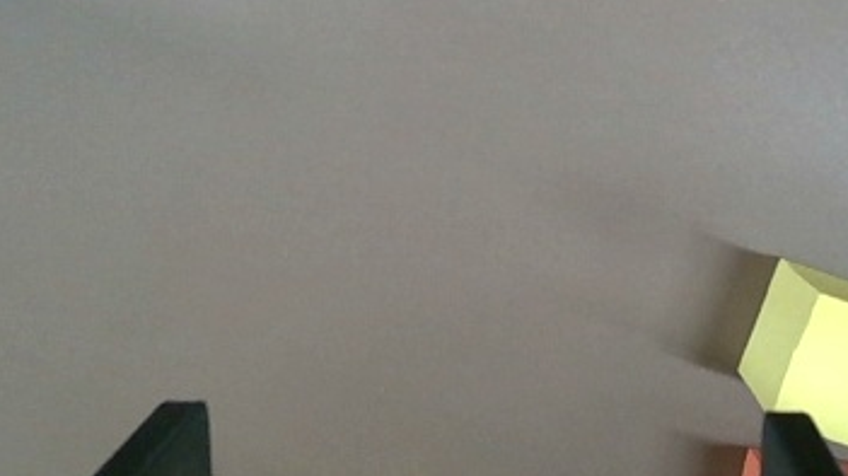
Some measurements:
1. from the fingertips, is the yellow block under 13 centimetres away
No
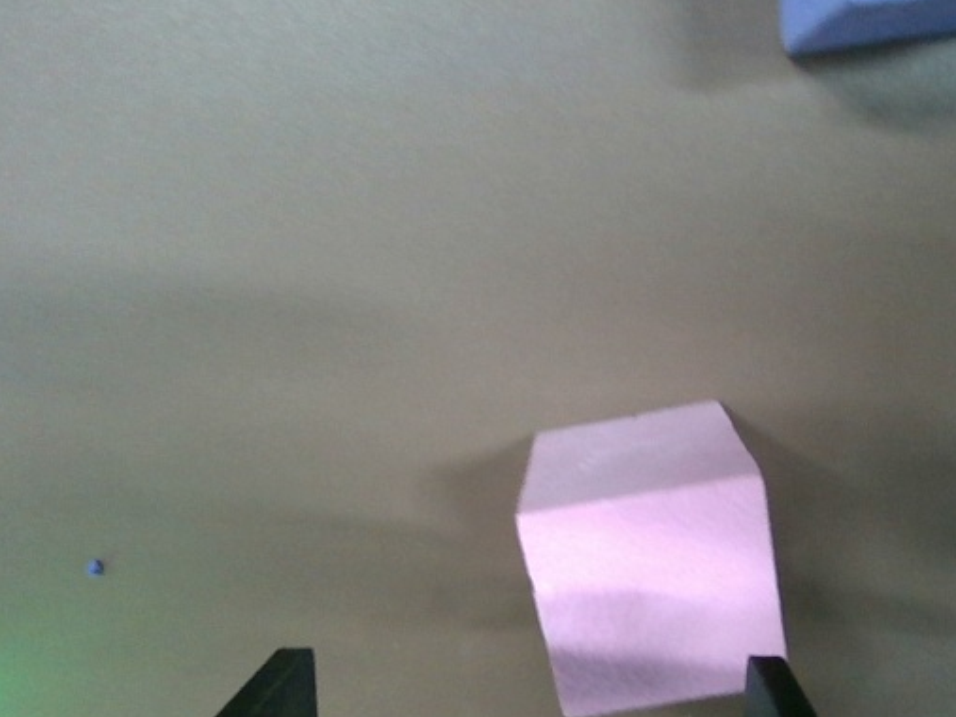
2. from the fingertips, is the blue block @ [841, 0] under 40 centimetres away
Yes
